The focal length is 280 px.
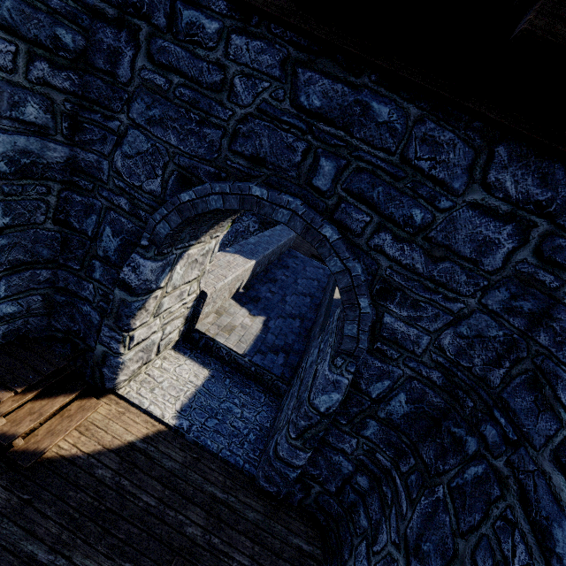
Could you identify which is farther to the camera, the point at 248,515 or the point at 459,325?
the point at 248,515

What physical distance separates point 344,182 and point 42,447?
5.22 meters

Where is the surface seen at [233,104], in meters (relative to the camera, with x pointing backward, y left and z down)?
(-3.14, 0.55, -1.98)

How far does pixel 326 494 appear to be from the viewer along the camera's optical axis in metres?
4.60

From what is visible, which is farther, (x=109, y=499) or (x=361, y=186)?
(x=109, y=499)

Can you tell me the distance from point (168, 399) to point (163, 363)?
888 millimetres

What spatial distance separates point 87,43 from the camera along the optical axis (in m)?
3.21

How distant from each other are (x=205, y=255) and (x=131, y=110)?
2.62 metres

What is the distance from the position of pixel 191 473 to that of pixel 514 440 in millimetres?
4341

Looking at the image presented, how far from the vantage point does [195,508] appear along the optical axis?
4.13m

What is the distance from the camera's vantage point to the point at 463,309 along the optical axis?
126 inches

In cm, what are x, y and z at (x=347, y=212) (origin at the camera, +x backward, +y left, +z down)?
(-319, -72, -79)

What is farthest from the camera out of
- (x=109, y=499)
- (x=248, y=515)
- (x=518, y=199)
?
(x=248, y=515)

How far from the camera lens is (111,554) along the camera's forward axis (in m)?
3.38

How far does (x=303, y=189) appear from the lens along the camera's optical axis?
3.23 metres

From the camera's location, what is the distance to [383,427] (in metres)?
3.94

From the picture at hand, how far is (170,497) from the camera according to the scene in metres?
4.11

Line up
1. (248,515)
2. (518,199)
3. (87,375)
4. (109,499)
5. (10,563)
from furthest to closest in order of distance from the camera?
(87,375) > (248,515) > (109,499) > (10,563) > (518,199)

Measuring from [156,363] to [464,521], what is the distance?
552 cm

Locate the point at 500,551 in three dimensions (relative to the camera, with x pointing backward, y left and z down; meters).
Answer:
(-2.28, -1.75, 2.16)

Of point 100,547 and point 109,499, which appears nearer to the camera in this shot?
point 100,547

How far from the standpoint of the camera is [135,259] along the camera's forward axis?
3893 mm

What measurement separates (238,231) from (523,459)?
14.6m
